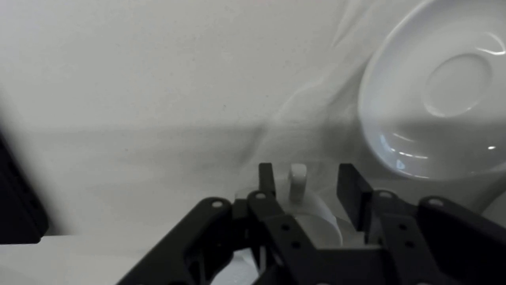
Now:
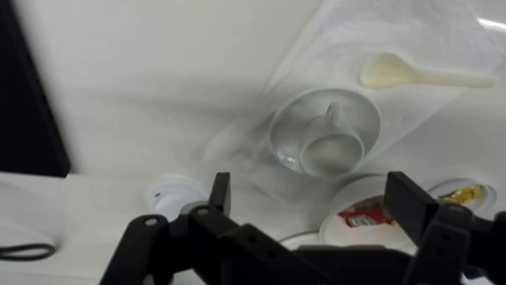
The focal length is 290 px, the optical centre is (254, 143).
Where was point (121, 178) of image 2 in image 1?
[127, 236]
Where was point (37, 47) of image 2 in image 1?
out of view
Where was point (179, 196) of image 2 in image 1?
hidden
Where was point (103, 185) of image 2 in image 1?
[104, 251]
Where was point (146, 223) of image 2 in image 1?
on the gripper
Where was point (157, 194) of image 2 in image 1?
hidden
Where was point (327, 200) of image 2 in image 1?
hidden
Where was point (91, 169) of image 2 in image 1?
[81, 228]
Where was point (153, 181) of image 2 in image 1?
hidden
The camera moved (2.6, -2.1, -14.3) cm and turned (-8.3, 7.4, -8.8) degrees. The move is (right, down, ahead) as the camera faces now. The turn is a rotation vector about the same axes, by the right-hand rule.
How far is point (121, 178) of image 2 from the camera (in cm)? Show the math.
Match in image 1: (127, 236)
Lens distortion: small
Corrected for the turn = (127, 236) rotated by (8.3, -7.4, 8.8) degrees = (74, 172)
Shift in x = 74 - 121 = -47 px
Pixels from centre = 74 - 254 = -180 px
Depth = (focal length · move right - pixels from centre · move ahead) / shift = (290 · 2.6 - (-180) · (-14.3)) / (-47) = (754 - 2574) / (-47) = -1820 / (-47) = 38.7 cm
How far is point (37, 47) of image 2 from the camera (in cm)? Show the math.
Match in image 1: out of view, so can't triangulate
Depth ≈ 27.3 cm
